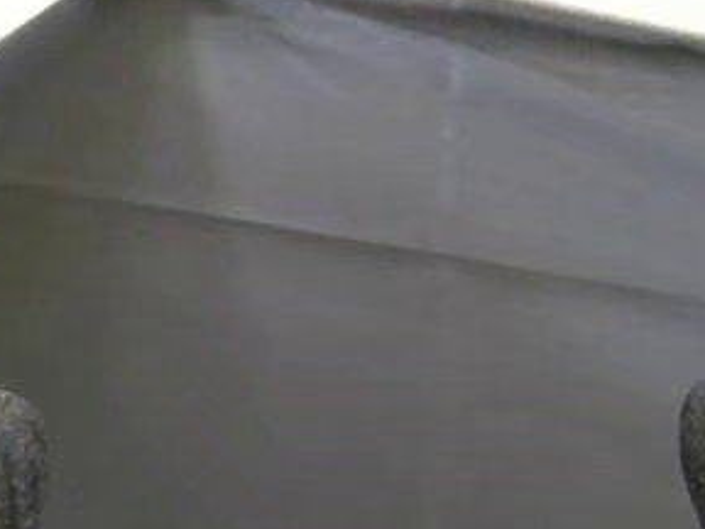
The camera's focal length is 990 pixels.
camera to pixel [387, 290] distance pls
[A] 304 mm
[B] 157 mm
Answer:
A
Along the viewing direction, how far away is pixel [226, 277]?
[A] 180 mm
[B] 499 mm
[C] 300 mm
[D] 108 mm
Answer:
C
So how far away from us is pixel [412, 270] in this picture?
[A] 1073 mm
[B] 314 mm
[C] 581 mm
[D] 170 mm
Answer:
B
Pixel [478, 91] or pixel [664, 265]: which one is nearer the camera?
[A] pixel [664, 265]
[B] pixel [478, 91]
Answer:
A
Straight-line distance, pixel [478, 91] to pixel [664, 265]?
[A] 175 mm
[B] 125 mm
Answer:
B
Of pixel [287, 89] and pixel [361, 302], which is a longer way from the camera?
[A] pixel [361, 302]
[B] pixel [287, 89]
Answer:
B
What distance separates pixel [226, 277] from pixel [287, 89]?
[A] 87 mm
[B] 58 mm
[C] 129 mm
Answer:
C
